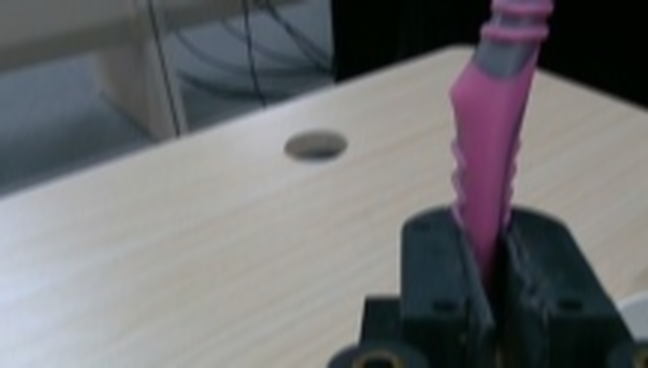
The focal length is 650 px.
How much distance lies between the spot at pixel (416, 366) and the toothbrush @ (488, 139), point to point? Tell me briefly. Close to 35 mm.
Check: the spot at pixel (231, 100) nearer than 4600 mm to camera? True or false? True
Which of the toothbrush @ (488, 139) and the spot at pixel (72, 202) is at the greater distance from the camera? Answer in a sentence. The spot at pixel (72, 202) sits farther back.
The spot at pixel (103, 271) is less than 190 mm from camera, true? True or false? False
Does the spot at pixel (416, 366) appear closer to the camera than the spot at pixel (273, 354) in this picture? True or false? True
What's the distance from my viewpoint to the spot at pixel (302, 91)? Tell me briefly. Around 1931 mm.
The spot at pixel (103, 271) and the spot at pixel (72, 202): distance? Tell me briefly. About 88 mm apart.
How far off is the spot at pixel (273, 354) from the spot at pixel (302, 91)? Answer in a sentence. My estimate is 1637 mm.
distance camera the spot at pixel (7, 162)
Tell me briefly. Approximately 1933 mm.
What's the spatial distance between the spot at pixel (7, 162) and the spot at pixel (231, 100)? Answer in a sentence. The distance is about 629 mm.
